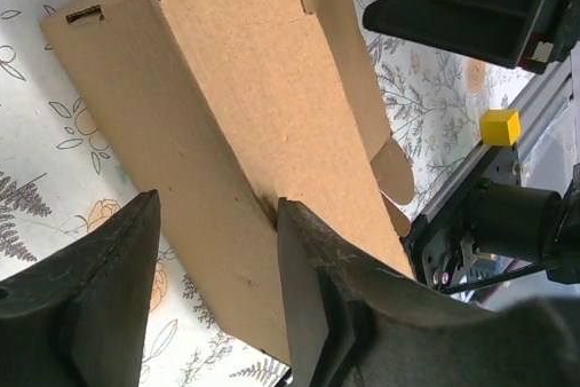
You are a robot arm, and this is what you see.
Question: If this photo were printed on thin paper and viewed from the printed side, on which side would the small yellow cube at (501, 120) be: left or right?
Answer: Right

Question: The small yellow cube at (501, 120) would vanish from the frame earliest under a pan in which direction, left or right?
Answer: Left

